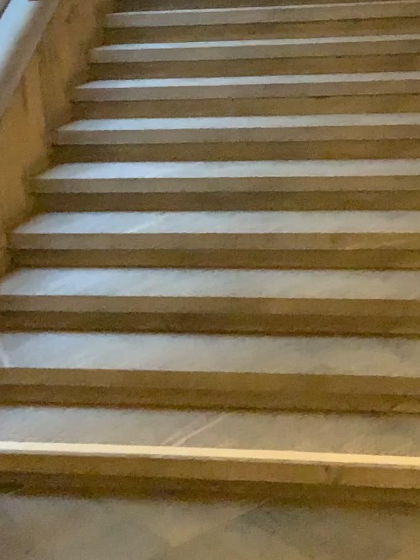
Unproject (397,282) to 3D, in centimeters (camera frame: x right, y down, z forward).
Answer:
(68, 1, 353)

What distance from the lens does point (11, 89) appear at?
4.05 metres

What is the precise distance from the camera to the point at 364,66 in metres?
4.49

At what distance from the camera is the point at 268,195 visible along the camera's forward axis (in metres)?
3.99

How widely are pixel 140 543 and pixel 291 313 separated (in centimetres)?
106

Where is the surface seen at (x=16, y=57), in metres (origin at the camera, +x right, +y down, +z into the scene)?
(-0.83, -0.95, 4.15)

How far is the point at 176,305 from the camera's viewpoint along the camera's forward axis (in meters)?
3.58

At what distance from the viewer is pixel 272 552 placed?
2709mm

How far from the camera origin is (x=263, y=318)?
137 inches

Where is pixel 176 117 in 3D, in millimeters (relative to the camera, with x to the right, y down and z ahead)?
(-151, -741, 4421)

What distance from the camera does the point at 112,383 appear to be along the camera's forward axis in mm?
3310

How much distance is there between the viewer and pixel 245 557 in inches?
106

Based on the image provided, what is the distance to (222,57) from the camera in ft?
15.4
